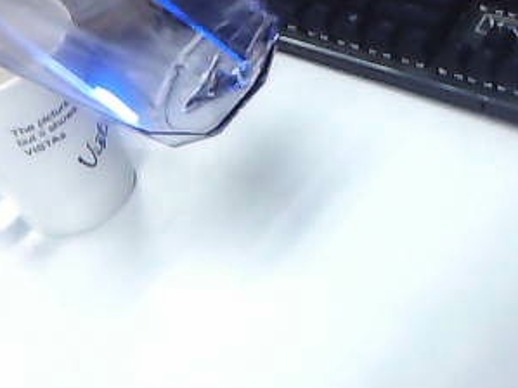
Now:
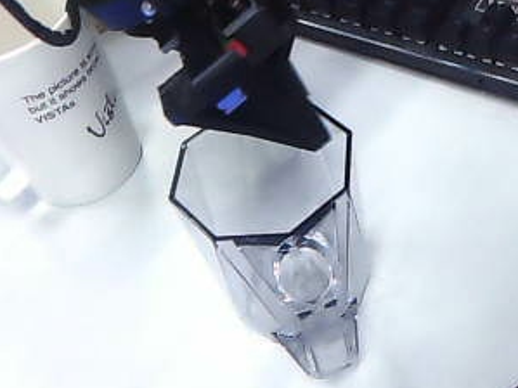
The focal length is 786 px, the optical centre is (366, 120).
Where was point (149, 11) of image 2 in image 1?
moved
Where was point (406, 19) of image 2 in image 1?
[405, 42]
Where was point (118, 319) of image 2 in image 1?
[110, 356]
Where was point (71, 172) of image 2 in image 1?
[63, 203]
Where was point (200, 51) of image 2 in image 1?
moved
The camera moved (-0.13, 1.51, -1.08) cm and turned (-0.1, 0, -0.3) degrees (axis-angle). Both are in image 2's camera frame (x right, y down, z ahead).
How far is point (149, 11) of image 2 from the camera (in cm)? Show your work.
Match in image 1: it moved, so can't triangulate
Estimated depth: about 28.7 cm
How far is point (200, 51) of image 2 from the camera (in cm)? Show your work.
Match in image 1: it moved, so can't triangulate
Estimated depth: about 28.1 cm
